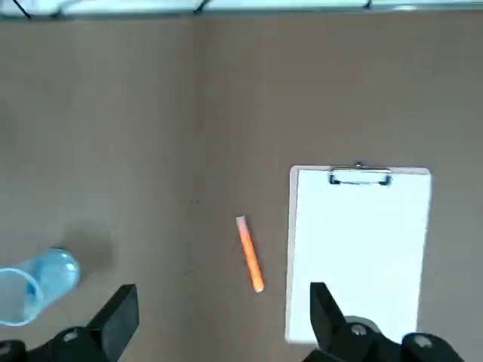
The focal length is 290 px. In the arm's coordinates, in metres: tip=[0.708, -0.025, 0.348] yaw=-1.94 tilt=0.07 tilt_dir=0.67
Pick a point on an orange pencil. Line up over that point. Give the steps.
Orange pencil: pixel (255, 274)
Going straight down, the gripper lands at: (250, 198)
Error right in the picture: about 0.007 m
Error up in the picture: about -0.129 m
Picture right, in the arm's axes = (cos(yaw), sin(yaw)) = (cos(-1.94), sin(-1.94)) = (-0.361, -0.933)
Picture up, in the arm's axes = (-sin(yaw), cos(yaw)) = (0.933, -0.361)
Move = error right * picture right + error up * picture up = 0.007 * (-0.361, -0.933) + (-0.129) * (0.933, -0.361) = (-0.123, 0.040) m
Target = tip + move = (0.708, -0.025) + (-0.123, 0.040) = (0.585, 0.015) m
Distance to move = sqrt((-0.123)^2 + 0.040^2) = 0.129 m
Lined up already (within 0.02 m)? 0.129 >= 0.02, so no
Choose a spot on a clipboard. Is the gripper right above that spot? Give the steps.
Clipboard: pixel (358, 218)
Going straight down, the gripper lands at: (250, 198)
Error right in the picture: about 0.176 m
Error up in the picture: about -0.032 m
Picture right, in the arm's axes = (cos(yaw), sin(yaw)) = (cos(-1.94), sin(-1.94)) = (-0.361, -0.933)
Picture up, in the arm's axes = (-sin(yaw), cos(yaw)) = (0.933, -0.361)
Move = error right * picture right + error up * picture up = 0.176 * (-0.361, -0.933) + (-0.032) * (0.933, -0.361) = (-0.093, -0.153) m
Target = tip + move = (0.708, -0.025) + (-0.093, -0.153) = (0.615, -0.178) m
Distance to move = sqrt((-0.093)^2 + (-0.153)^2) = 0.179 m
Lined up (within 0.02 m)? 0.179 >= 0.02, so no
